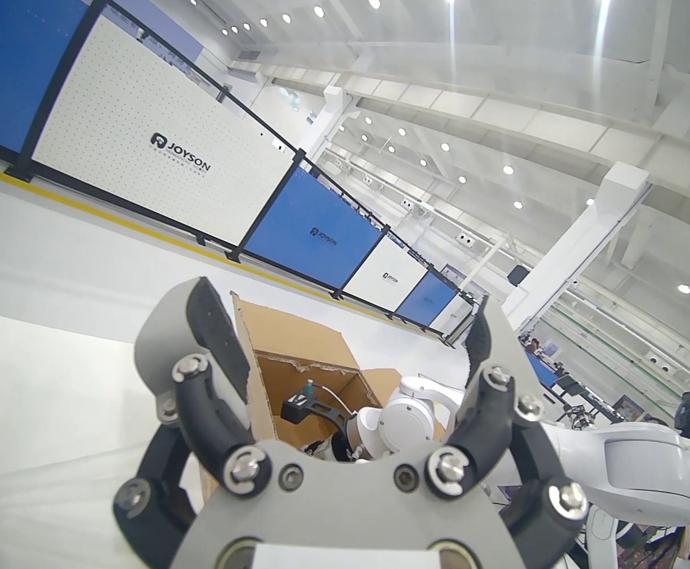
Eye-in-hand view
Prompt: How far apart are the point at <401, 350> and the point at <421, 125> in real space, point to point?
Response: In the real scene, the point at <401, 350> and the point at <421, 125> are separated by 9.03 m, point to point.

Prompt: How far does the point at <427, 172> sit from the point at <50, 193>?
Response: The point at <50, 193> and the point at <427, 172> are 10.37 m apart.

Prompt: Could you check which is nearer to the camera, the point at <421, 125> or the point at <401, 350>?
Response: Checking the point at <421, 125> against the point at <401, 350>, the one with less depth is the point at <401, 350>.

Prompt: Camera-to-point at <145, 264> range?
Response: From the lens, the point at <145, 264> is about 1.73 m away.

